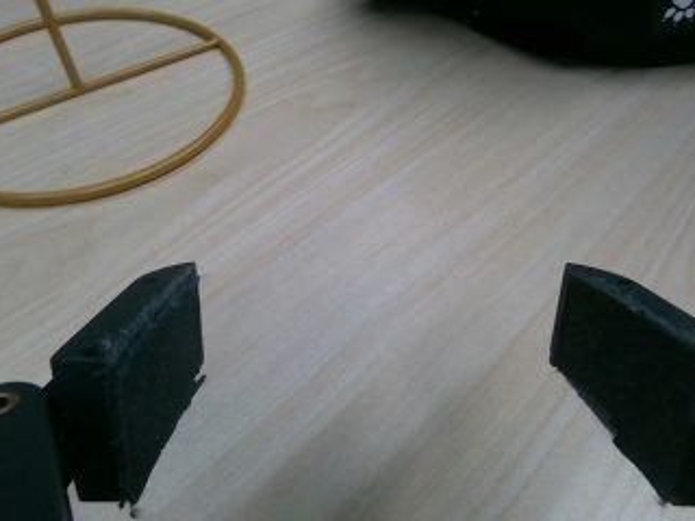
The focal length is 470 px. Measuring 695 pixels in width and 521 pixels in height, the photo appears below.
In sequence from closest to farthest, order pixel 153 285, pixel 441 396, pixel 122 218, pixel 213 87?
pixel 153 285, pixel 441 396, pixel 122 218, pixel 213 87

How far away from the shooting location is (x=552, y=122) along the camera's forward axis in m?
0.240

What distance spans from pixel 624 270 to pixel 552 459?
8.5cm

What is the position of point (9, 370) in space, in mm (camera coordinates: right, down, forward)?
(-109, 35, 148)

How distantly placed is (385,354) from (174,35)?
0.752ft

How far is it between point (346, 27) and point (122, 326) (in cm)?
26.8

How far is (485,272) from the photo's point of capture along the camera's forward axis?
182 mm

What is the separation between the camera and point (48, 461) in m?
0.051

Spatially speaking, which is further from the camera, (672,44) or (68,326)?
(672,44)

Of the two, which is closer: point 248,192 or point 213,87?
point 248,192

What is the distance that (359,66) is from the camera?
26.2 cm

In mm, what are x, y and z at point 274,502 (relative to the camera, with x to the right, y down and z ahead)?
(-20, 67, 130)

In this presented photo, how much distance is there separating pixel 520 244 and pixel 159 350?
0.153 meters

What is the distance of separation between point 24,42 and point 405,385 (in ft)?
0.917

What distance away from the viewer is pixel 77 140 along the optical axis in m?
0.214

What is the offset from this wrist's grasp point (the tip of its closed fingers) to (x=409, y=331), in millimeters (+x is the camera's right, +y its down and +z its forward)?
(14, 17, 51)

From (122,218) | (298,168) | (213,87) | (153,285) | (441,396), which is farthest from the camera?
(213,87)

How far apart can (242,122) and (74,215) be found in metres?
0.087

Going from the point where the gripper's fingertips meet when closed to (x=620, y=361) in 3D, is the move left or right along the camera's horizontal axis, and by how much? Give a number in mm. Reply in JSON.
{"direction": "right", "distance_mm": 39}

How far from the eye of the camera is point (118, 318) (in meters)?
0.073

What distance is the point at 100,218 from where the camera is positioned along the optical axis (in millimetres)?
188

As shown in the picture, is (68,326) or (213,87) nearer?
(68,326)

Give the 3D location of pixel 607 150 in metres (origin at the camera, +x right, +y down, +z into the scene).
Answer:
(0.125, -0.053, 0.229)

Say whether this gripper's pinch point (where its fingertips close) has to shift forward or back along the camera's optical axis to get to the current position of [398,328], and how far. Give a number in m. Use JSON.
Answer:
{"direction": "forward", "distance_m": 0.051}

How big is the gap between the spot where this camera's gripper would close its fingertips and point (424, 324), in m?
0.058

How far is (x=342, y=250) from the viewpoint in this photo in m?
0.184

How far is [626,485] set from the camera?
138 millimetres
